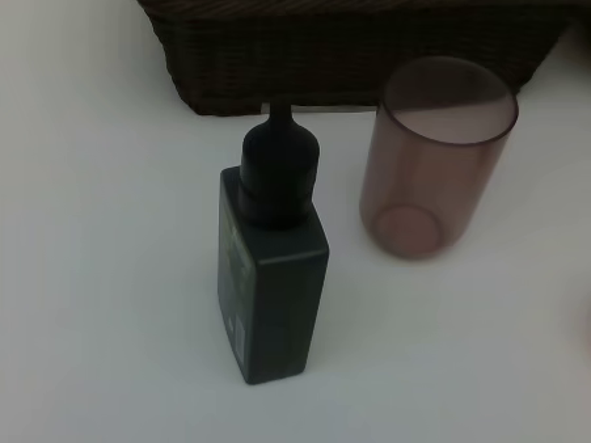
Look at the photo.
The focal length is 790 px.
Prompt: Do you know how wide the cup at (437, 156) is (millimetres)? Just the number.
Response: 65

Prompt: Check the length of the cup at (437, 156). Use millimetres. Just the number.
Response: 112

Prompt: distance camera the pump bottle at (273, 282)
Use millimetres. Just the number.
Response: 342

